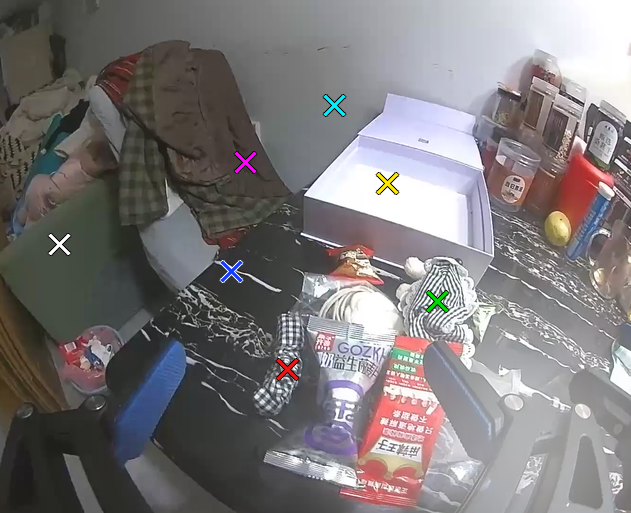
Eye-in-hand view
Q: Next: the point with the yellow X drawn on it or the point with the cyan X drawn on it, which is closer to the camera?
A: the point with the yellow X drawn on it
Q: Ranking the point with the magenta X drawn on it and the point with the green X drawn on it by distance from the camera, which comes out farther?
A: the point with the magenta X drawn on it
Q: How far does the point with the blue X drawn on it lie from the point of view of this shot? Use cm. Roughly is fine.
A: 31 centimetres
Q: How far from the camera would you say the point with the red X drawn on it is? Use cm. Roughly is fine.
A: 20 centimetres
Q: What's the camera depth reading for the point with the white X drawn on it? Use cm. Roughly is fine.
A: 63 centimetres
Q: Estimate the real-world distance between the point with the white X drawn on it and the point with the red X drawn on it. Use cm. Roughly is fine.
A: 89 centimetres
